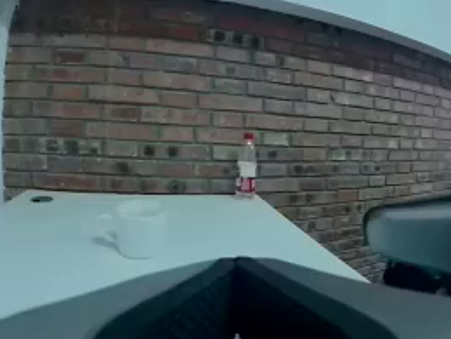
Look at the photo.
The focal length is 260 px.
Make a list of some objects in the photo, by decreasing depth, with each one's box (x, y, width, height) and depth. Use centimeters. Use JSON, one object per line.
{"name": "plastic bottle", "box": [234, 132, 23, 66], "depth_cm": 85.2}
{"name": "white mug", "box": [99, 200, 68, 59], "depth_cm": 44.4}

